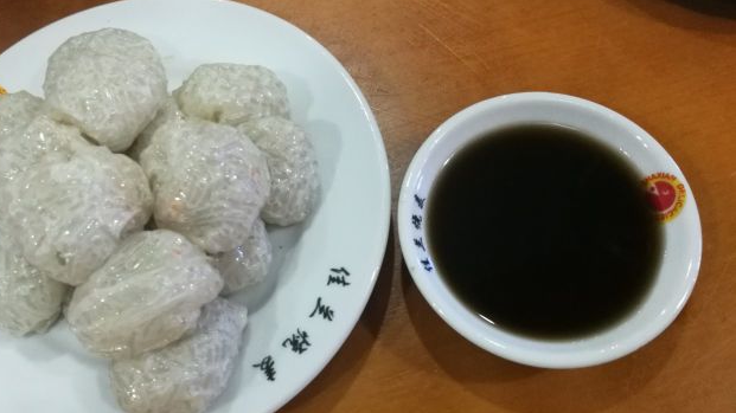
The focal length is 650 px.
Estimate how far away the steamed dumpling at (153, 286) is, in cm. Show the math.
Opposite edges: (195, 245), (88, 351)
Real size ≈ 5.5 cm
Apparent size = √((195 − 88)² + (351 − 245)²) = 151 px
Distance = focal length × real size / apparent size = 650 × 5.5 / 151 = 23.7 cm
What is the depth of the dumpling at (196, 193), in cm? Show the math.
Opposite edges: (203, 120), (204, 251)
Real size ≈ 5.0 cm
Apparent size = √((204 − 203)² + (251 − 120)²) = 131 px
Distance = focal length × real size / apparent size = 650 × 5.0 / 131 = 24.8 cm
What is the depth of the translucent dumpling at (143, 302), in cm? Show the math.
Opposite edges: (89, 351), (195, 245)
Real size ≈ 5.4 cm
Apparent size = √((195 − 89)² + (351 − 245)²) = 150 px
Distance = focal length × real size / apparent size = 650 × 5.4 / 150 = 23.4 cm
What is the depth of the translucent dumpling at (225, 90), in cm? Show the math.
Opposite edges: (175, 94), (287, 94)
Real size ≈ 4.9 cm
Apparent size = 287 − 175 = 112 px
Distance = focal length × real size / apparent size = 650 × 4.9 / 112 = 28.4 cm
